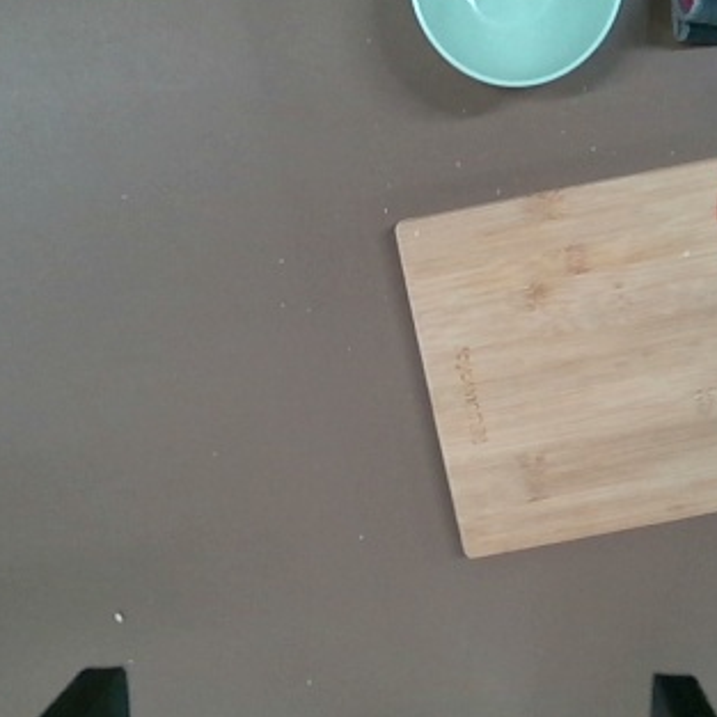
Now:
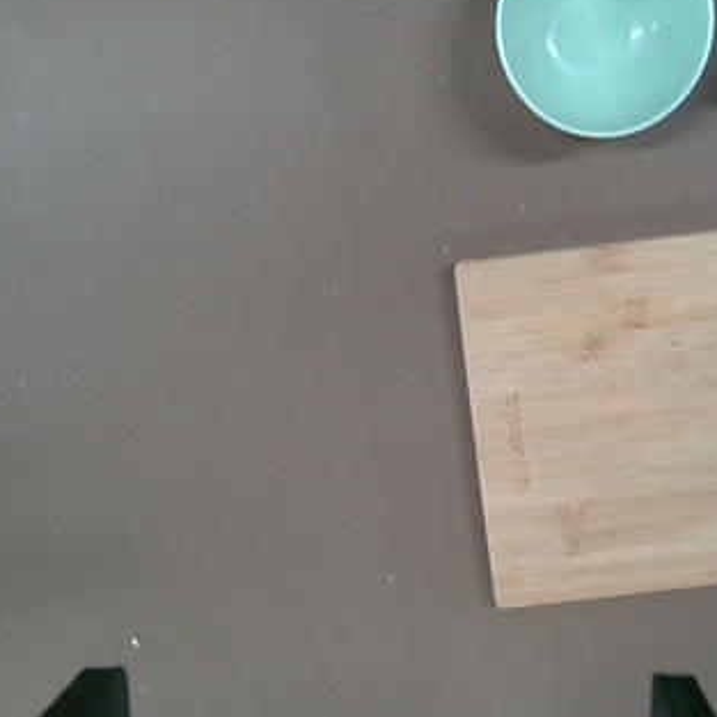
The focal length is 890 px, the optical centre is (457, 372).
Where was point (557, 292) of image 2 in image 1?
[497, 243]
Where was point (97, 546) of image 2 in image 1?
[72, 527]
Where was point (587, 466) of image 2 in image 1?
[542, 412]
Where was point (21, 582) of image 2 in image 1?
[2, 569]
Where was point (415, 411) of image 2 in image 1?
[370, 371]
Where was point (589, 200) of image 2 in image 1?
[522, 150]
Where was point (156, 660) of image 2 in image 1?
[141, 634]
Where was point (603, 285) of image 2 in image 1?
[542, 233]
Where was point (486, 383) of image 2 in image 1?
[436, 339]
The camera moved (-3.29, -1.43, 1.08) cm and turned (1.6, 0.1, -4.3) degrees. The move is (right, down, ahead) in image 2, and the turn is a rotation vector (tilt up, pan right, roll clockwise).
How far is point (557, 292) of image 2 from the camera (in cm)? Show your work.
Match in image 1: (497, 243)
Lens distortion: small
Corrected for the turn = (497, 243) rotated by (-1.6, -0.1, 4.3) degrees = (504, 272)
Shift in x = 504 - 557 = -53 px
Pixels from centre = 504 - 457 = 47 px
Depth = (focal length * move right - pixels from centre * move ahead) / shift = (890 * (-3.29) - 47 * 1.08) / (-53) = (-2928.1 - 50.76) / (-53) = -2978.86 / (-53) = 56.2 cm
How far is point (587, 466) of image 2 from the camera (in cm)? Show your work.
Match in image 1: (542, 412)
Lens distortion: small
Corrected for the turn = (542, 412) rotated by (-1.6, -0.1, 4.3) degrees = (536, 443)
Shift in x = 536 - 587 = -51 px
Pixels from centre = 536 - 457 = 79 px
Depth = (focal length * move right - pixels from centre * move ahead) / shift = (890 * (-3.29) - 79 * 1.08) / (-51) = (-2928.1 - 85.32) / (-51) = -3013.42 / (-51) = 59.1 cm
